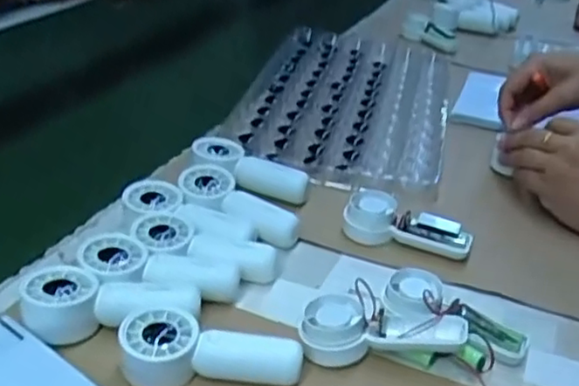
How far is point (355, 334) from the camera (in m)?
0.426
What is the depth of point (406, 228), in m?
0.538
